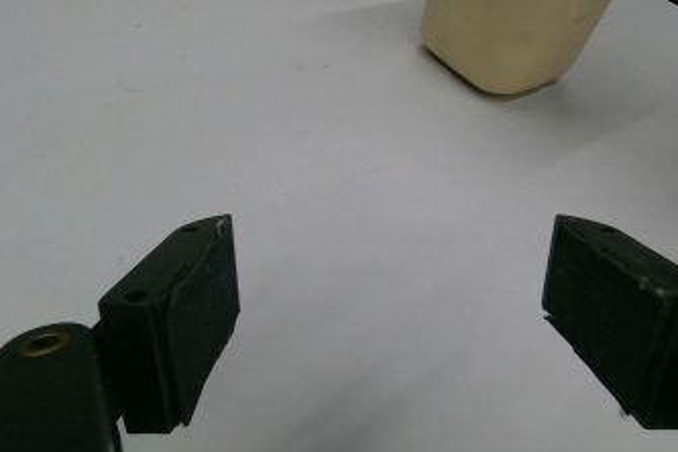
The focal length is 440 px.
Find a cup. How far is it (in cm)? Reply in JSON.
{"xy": [510, 47], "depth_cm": 24.1}
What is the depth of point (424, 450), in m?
0.14
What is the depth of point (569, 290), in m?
0.10
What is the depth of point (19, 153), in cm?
18.2
